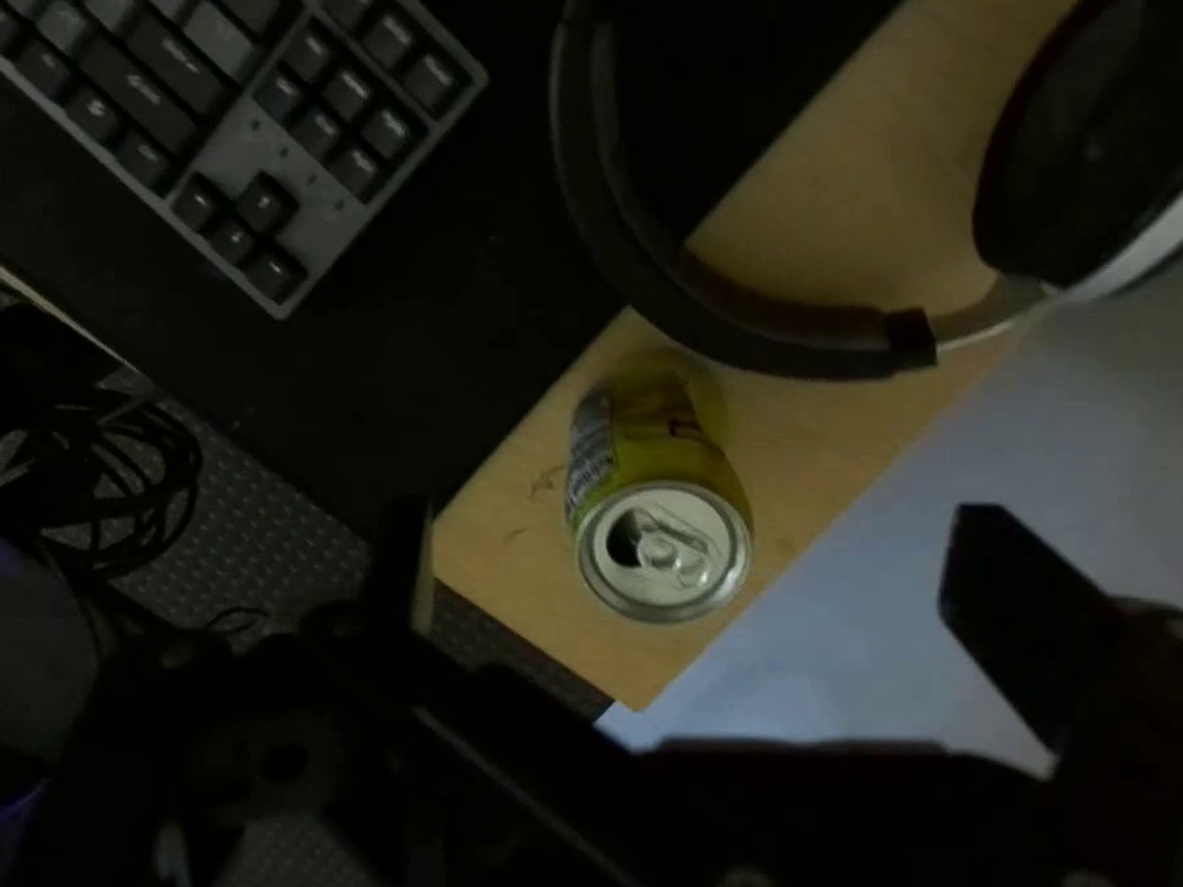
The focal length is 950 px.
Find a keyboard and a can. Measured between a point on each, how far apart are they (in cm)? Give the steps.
Keyboard: pixel (234, 111), depth ~ 35.8 cm
Can: pixel (667, 475), depth ~ 28.9 cm
Gap across the image ~ 20.3 cm
Depth gap = 35.8 - 28.9 = 6.9 cm
Straight-line distance = sqrt(gap across the image**2 + depth gap**2) = sqrt(20.3**2 + 6.9**2) = 21.4 cm
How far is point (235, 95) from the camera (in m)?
0.353
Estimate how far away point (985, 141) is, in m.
0.357
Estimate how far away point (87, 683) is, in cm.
52.9
